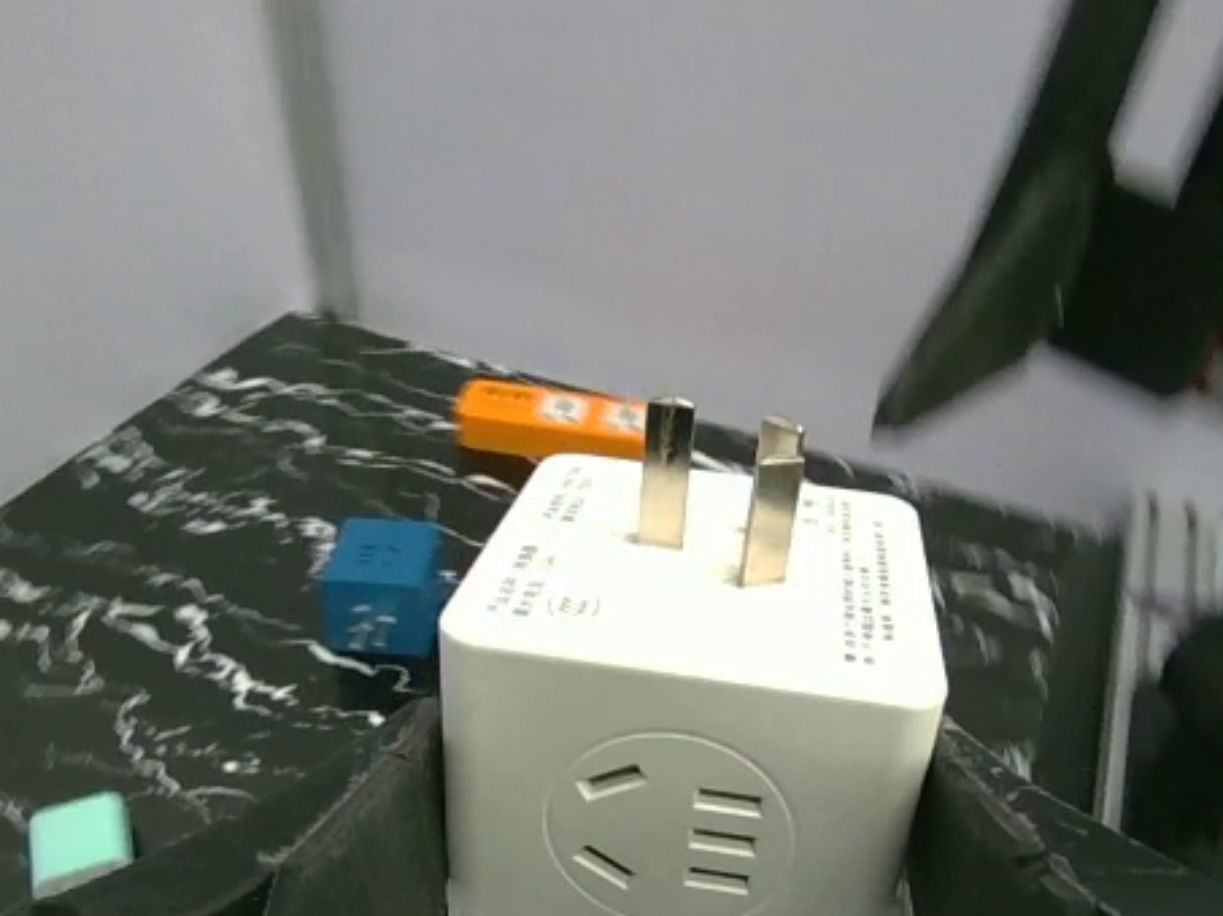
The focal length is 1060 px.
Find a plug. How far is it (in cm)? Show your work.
Position in the image: (697, 666)
Edge pixels: (441, 672), (929, 748)
Apparent size = √((929 - 441)² + (748 - 672)²) = 494 px
Real size ≈ 5.7 cm
Depth = focal length × real size / apparent size = 1060 × 5.7 / 494 = 12.2 cm
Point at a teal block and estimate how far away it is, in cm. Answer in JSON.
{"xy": [79, 841], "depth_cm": 50.2}
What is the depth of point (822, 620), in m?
0.125
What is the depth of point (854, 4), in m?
0.682
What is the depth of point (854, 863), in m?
0.127
